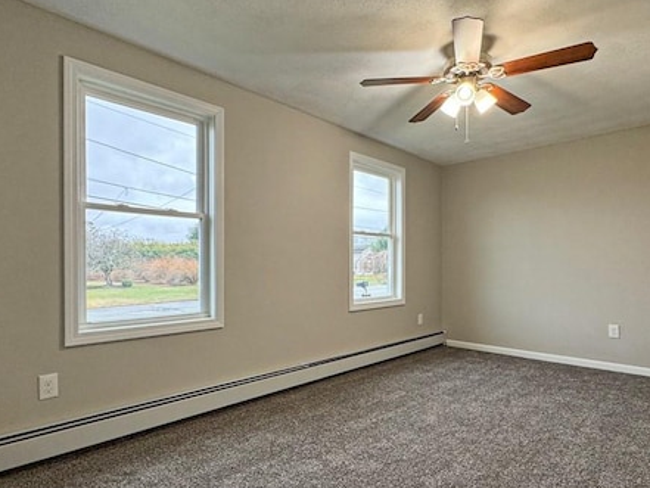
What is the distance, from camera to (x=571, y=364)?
14.9 ft

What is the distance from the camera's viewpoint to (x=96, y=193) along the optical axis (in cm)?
278

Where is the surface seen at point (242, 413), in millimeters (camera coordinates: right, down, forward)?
(-577, 1192, 3182)

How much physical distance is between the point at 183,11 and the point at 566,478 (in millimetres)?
3054

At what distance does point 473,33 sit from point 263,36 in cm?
118

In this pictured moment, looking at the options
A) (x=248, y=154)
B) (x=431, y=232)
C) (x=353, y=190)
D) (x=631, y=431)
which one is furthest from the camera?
(x=431, y=232)

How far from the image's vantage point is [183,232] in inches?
127

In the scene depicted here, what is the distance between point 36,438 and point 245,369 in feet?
4.66

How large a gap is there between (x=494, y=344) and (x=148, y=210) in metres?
4.07

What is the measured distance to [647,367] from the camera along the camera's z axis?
4131mm

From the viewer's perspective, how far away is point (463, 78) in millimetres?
2657

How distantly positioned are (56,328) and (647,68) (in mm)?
3981

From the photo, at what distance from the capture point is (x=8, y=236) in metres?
2.37

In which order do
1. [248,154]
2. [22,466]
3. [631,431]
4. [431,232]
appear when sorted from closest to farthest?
[22,466] < [631,431] < [248,154] < [431,232]

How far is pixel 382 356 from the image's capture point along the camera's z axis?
471 cm

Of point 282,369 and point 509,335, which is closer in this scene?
point 282,369

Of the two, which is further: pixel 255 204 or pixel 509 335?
pixel 509 335

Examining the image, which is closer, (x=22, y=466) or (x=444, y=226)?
(x=22, y=466)

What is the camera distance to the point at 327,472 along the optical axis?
2.25 m

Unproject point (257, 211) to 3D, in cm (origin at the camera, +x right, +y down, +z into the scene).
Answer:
(-53, -25, 362)

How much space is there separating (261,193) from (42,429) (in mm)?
2104

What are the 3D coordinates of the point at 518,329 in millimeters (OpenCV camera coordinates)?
(2152, 957, 5039)

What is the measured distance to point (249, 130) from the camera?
3595mm
